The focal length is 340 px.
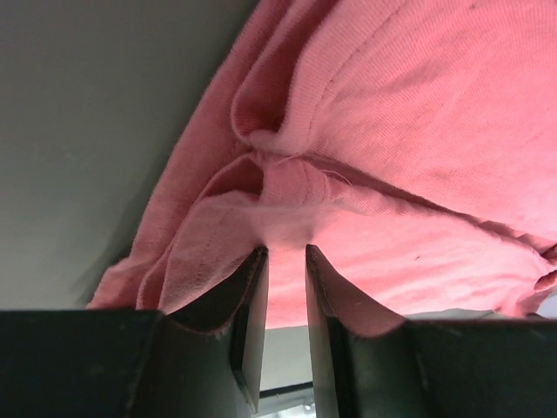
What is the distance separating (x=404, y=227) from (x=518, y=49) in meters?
0.087

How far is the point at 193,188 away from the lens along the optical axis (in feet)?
0.345

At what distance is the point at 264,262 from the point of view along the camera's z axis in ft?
0.410

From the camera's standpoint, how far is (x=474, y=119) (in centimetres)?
12.4

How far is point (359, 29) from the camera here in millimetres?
76

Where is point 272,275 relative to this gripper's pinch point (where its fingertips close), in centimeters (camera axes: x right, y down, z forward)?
(-0.6, 1.4, 1.9)

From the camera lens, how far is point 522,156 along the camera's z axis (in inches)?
6.09

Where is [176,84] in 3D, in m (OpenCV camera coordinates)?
(-0.023, -0.028, 0.074)

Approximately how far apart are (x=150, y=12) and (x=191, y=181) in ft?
0.163

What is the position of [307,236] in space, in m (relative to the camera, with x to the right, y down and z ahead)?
(0.011, 0.012, 0.152)

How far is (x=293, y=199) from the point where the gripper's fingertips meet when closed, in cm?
5.1

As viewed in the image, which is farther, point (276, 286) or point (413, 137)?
point (276, 286)

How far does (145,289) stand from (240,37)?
99 millimetres

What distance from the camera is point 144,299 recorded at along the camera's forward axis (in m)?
0.133

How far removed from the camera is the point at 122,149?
0.274ft

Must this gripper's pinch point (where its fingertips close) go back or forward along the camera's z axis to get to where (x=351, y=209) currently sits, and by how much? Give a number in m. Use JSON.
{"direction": "back", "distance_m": 0.020}

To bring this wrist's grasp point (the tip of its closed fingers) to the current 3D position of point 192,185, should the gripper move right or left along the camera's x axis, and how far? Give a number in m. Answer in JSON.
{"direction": "left", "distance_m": 0.029}

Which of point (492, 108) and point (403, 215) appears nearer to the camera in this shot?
point (492, 108)

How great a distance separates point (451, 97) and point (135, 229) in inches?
4.39

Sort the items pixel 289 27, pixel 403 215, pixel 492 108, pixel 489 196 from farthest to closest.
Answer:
pixel 489 196 → pixel 403 215 → pixel 492 108 → pixel 289 27

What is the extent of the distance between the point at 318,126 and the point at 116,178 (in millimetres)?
57

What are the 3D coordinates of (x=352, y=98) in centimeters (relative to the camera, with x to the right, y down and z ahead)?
(2.0, -3.1, 9.6)

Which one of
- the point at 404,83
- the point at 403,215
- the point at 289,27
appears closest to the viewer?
the point at 289,27

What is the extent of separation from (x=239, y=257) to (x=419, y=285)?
0.562 ft

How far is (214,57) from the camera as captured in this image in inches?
2.86

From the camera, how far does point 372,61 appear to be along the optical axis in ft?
0.285

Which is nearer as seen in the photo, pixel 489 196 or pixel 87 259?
pixel 87 259
